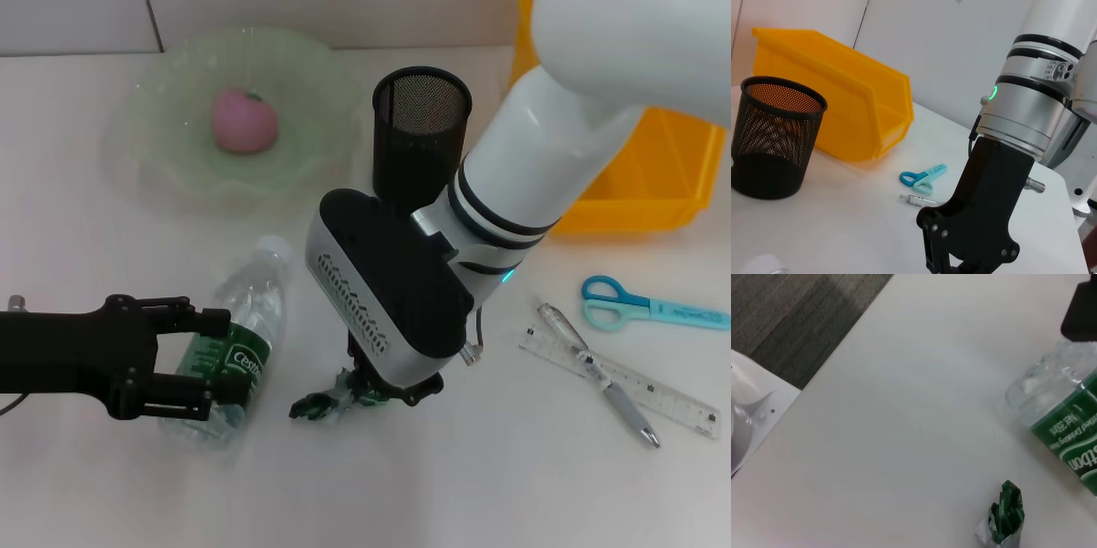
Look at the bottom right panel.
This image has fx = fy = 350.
Find the real distance, not the image one, between the bottle at x=1059, y=429 and point x=1027, y=496. Give it in inches.
2.0 inches
Find the real distance, not the image one, between point x=752, y=376 and point x=977, y=290. Give it in inches.
23.5 inches
Find the real distance, not the image one, between point x=983, y=297 and point x=856, y=311. Give it in inches.
39.2 inches
